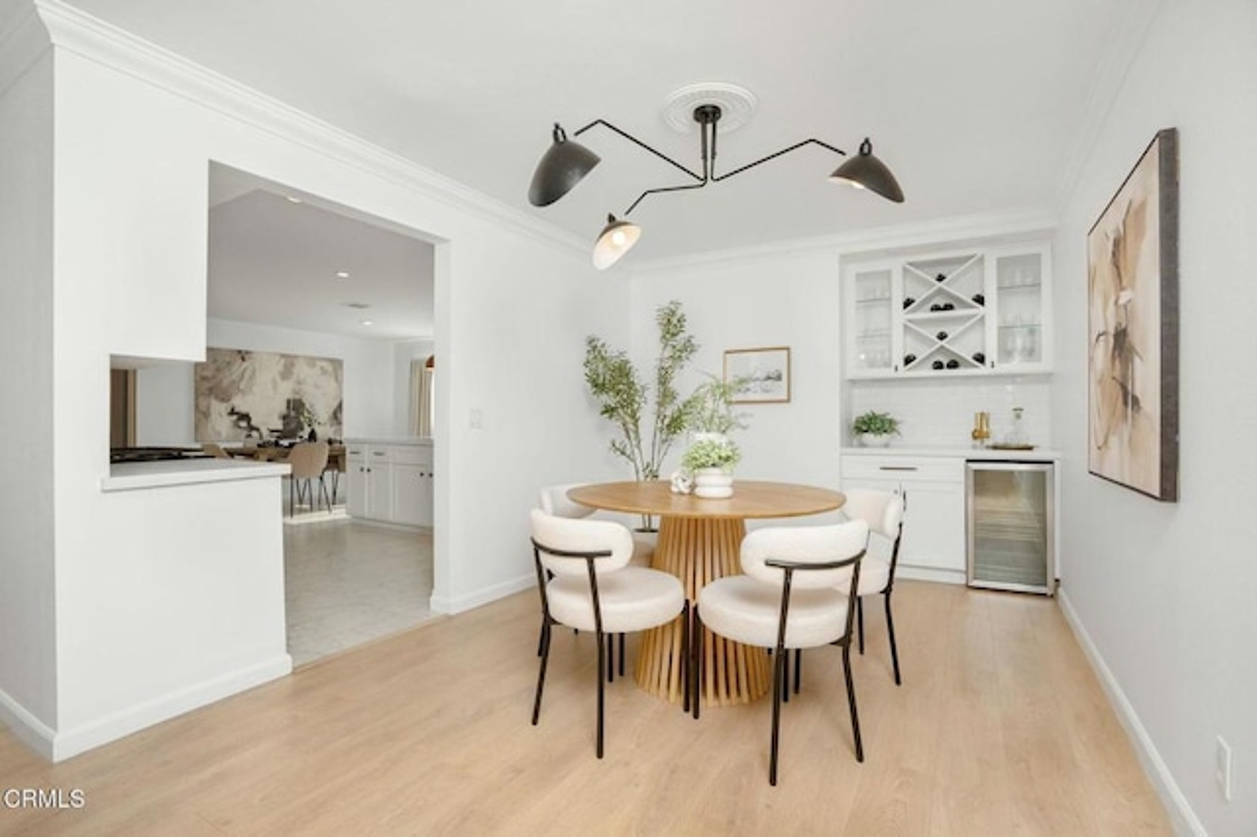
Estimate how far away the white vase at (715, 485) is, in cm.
269.7
